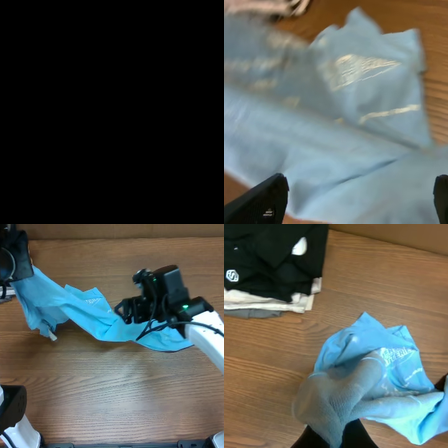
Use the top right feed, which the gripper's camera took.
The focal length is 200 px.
Does the shirt at pixel <350, 112> appear on the right-hand side relative to the gripper? True or false? False
Along the approach vector, what's the offset from the TCP to the shirt at pixel <350, 112>? Roughly is fine. 189 mm
